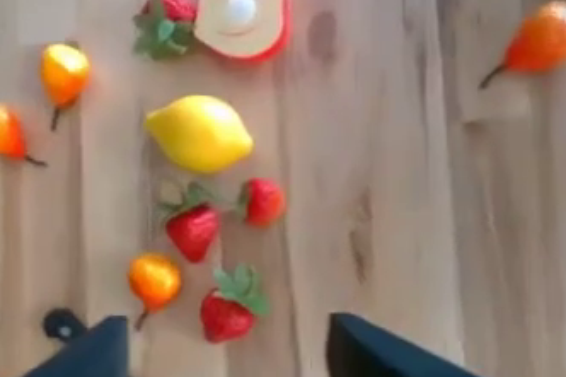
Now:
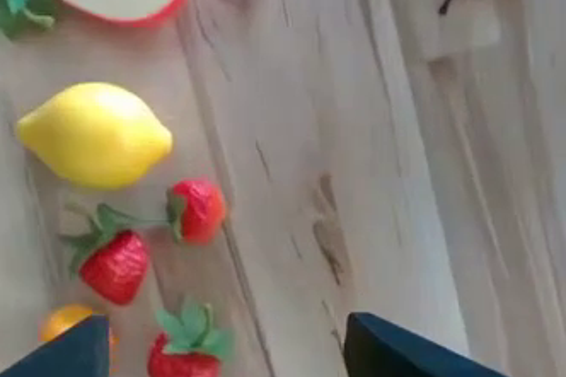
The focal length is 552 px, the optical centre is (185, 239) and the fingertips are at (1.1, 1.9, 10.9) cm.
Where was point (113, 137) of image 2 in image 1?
[209, 136]
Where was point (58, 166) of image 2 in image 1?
[168, 150]
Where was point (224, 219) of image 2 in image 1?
[281, 213]
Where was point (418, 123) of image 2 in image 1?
[449, 168]
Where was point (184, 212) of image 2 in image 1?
[251, 201]
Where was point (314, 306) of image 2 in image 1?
[338, 292]
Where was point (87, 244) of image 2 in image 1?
[175, 209]
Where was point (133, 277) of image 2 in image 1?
[204, 240]
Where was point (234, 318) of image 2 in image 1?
[274, 288]
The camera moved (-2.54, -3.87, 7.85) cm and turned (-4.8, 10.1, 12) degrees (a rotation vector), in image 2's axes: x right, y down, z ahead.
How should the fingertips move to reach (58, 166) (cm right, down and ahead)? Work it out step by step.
In image 1: (168, 150)
Lens distortion: small
Corrected for the turn = (168, 150) rotated by (4.8, -10.1, -12) degrees = (44, 115)
Parallax in y = 115 - 166 = -51 px
Pixels from centre = 115 - 239 = -124 px
Depth = (focal length * move down - pixels from centre * move ahead) / parallax = (552 * (-3.87) - (-124) * 7.85) / (-51) = (-2136.24 - (-973.4)) / (-51) = -1162.84 / (-51) = 22.8 cm
Right of the camera = (x - centre x) * depth / focal length = (58 - 185) * 22.8 / 552 = -5.2 cm
Down from the camera = (y - centre y) * depth / focal length = (166 - 239) * 22.8 / 552 = -3.0 cm
Offset = (right, down, depth) - fingertips = (-5.2, -3.0, 22.8) - (1.1, 1.9, 10.9) = (-6.3, -4.9, 11.9) cm
Between the fingers? no
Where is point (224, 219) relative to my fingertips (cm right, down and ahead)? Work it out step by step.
In image 1: (281, 213)
Lens distortion: small
Corrected for the turn = (281, 213) rotated by (4.8, -10.1, -12) degrees = (172, 158)
Parallax in y = 158 - 219 = -61 px
Pixels from centre = 158 - 239 = -81 px
Depth = (focal length * move down - pixels from centre * move ahead) / parallax = (552 * (-3.87) - (-81) * 7.85) / (-61) = (-2136.24 - (-635.85)) / (-61) = -1500.39 / (-61) = 24.6 cm
Right of the camera = (x - centre x) * depth / focal length = (224 - 185) * 24.6 / 552 = 1.7 cm
Down from the camera = (y - centre y) * depth / focal length = (219 - 239) * 24.6 / 552 = -0.9 cm
Offset = (right, down, depth) - fingertips = (1.7, -0.9, 24.6) - (1.1, 1.9, 10.9) = (0.6, -2.8, 13.7) cm
Between the fingers? no
